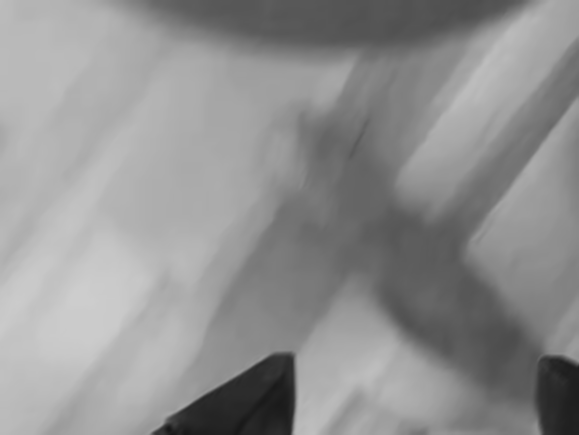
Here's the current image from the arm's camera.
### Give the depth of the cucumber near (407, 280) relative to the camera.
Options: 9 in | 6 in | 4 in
9 in

